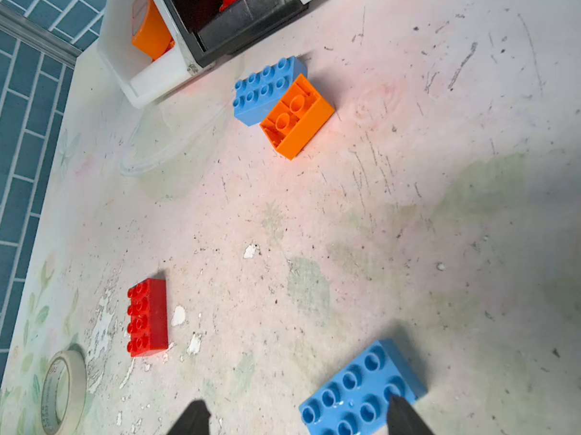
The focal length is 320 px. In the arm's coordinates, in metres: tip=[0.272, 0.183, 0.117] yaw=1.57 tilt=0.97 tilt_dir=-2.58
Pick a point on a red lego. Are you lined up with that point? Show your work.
Red lego: pixel (147, 327)
Where the gripper would land if lowered straight down: (398, 382)
Gap right in the picture ~ -0.230 m
Gap up in the picture ~ 0.026 m
Picture right, in the arm's axes = (cos(yaw), sin(yaw)) = (cos(1.57), sin(1.57)) = (0.001, 1.000)
Picture up, in the arm's axes = (-sin(yaw), cos(yaw)) = (-1.000, 0.001)
Move = gap right * picture right + gap up * picture up = -0.230 * (0.001, 1.000) + 0.026 * (-1.000, 0.001) = (-0.026, -0.230) m
New position = tip + move = (0.272, 0.183) + (-0.026, -0.230) = (0.246, -0.047) m
Length of the move = sqrt((-0.026)**2 + (-0.230)**2) = 0.231 m
Lined up (within 0.02 m)? 0.231 >= 0.02, so no
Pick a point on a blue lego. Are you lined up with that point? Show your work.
Blue lego: pixel (343, 413)
Where the gripper would land if lowered straight down: (398, 382)
Gap right in the picture ~ -0.031 m
Gap up in the picture ~ -0.016 m
Picture right, in the arm's axes = (cos(yaw), sin(yaw)) = (cos(1.57), sin(1.57)) = (0.001, 1.000)
Picture up, in the arm's axes = (-sin(yaw), cos(yaw)) = (-1.000, 0.001)
Move = gap right * picture right + gap up * picture up = -0.031 * (0.001, 1.000) + (-0.016) * (-1.000, 0.001) = (0.016, -0.031) m
New position = tip + move = (0.272, 0.183) + (0.016, -0.031) = (0.288, 0.152) m
Length of the move = sqrt(0.016**2 + (-0.031)**2) = 0.035 m
Lined up (within 0.02 m)? 0.035 >= 0.02, so no
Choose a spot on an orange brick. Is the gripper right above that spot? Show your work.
Orange brick: pixel (301, 111)
Where the gripper would land if lowered straight down: (398, 382)
Gap right in the picture ~ -0.053 m
Gap up in the picture ~ 0.167 m
Picture right, in the arm's axes = (cos(yaw), sin(yaw)) = (cos(1.57), sin(1.57)) = (0.001, 1.000)
Picture up, in the arm's axes = (-sin(yaw), cos(yaw)) = (-1.000, 0.001)
Move = gap right * picture right + gap up * picture up = -0.053 * (0.001, 1.000) + 0.167 * (-1.000, 0.001) = (-0.167, -0.053) m
New position = tip + move = (0.272, 0.183) + (-0.167, -0.053) = (0.105, 0.130) m
Length of the move = sqrt((-0.167)**2 + (-0.053)**2) = 0.175 m
Lined up (within 0.02 m)? 0.175 >= 0.02, so no
